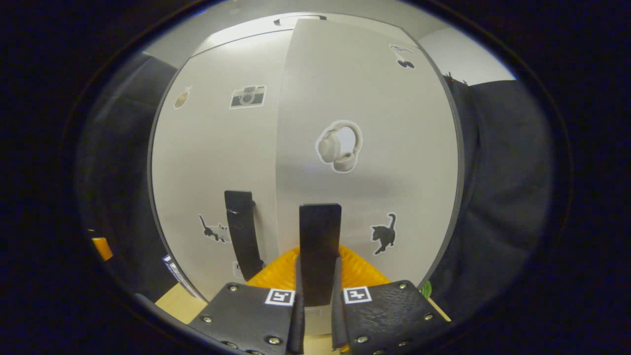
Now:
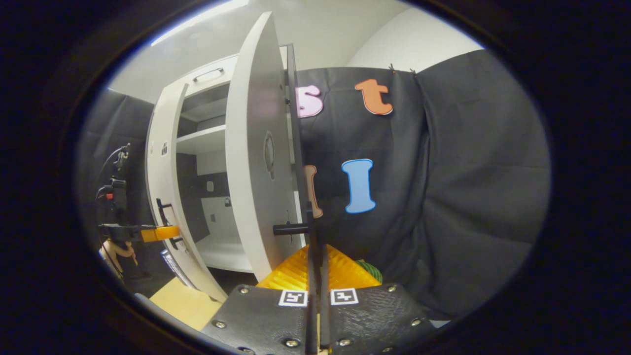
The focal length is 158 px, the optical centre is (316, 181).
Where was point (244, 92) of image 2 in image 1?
moved
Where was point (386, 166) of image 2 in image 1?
hidden
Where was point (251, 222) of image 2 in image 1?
moved
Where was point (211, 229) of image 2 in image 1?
hidden
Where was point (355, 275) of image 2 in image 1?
on the gripper
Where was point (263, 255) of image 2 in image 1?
moved
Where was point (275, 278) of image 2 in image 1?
on the gripper
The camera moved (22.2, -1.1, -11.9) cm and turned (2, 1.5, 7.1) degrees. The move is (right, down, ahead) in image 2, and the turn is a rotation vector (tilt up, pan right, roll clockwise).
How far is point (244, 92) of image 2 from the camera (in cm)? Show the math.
In image 1: it moved, so can't triangulate
Estimated depth ≈ 8.0 cm
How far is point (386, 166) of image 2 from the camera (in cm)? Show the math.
In image 1: hidden, so can't triangulate
Estimated depth ≈ 64.4 cm
